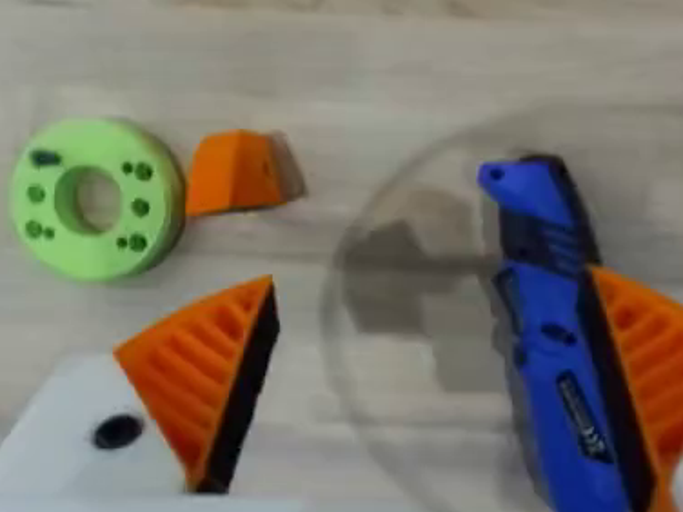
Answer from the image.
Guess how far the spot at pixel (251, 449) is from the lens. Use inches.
The spot at pixel (251, 449) sits about 15.4 in away.

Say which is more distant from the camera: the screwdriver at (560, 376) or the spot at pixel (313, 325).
I think the spot at pixel (313, 325).

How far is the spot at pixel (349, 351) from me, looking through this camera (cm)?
The spot at pixel (349, 351) sits about 37.4 cm away.

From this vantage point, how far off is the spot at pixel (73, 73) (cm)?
It's roughly 38.3 cm from the lens.

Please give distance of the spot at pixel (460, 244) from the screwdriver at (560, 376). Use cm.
roughly 8.9 cm

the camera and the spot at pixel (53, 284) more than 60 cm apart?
no

